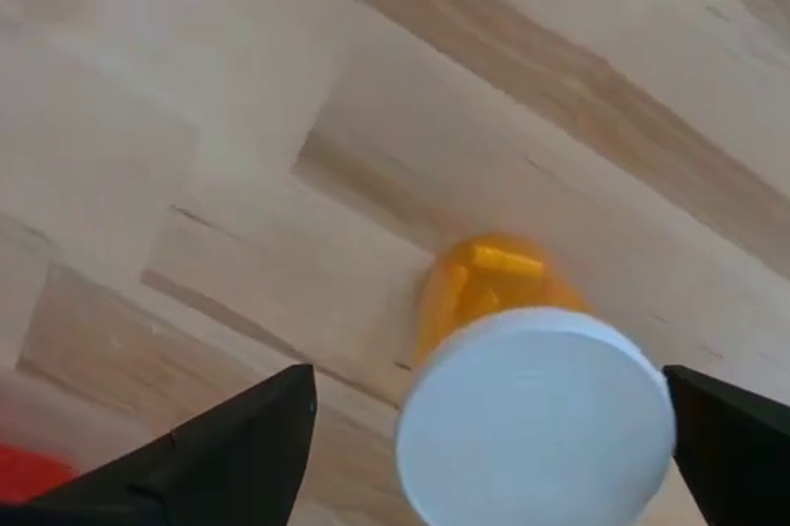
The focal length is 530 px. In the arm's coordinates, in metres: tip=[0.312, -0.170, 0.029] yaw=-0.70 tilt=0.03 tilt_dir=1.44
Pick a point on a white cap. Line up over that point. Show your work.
White cap: pixel (536, 430)
Spot straight below the gripper: (497, 383)
Offset right in the image ≈ 0.004 m
Offset up in the image ≈ 0.007 m (measured parallel to the ground, though from here the point appears below the landing spot)
Image right, in the arm's axes = (cos(yaw), sin(yaw)) = (cos(-0.70), sin(-0.70)) = (0.765, -0.644)
Image up, in the arm's axes = (-sin(yaw), cos(yaw)) = (0.644, 0.765)
Move = offset right × image right + offset up × image up = 0.004 × (0.765, -0.644) + 0.007 × (0.644, 0.765) = (0.008, 0.003) m
New position = tip + move = (0.312, -0.170) + (0.008, 0.003) = (0.320, -0.167) m
Distance to move = √(0.008² + 0.003²) = 0.009 m
Lined up to begin with (within 0.02 m)? 0.009 < 0.02, so yes
